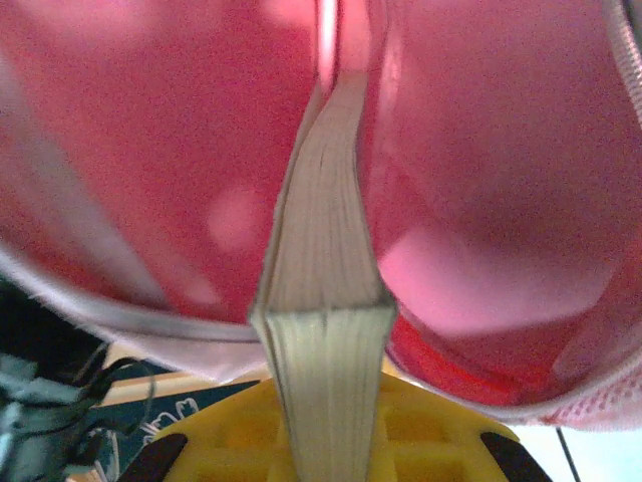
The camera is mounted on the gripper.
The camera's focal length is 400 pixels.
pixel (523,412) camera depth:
14.2 centimeters
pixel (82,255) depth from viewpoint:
12.8 centimeters
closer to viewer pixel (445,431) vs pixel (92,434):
pixel (445,431)
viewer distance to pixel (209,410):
7.2 centimeters
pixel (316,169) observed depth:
7.1 centimeters
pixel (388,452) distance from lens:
6.1 centimeters
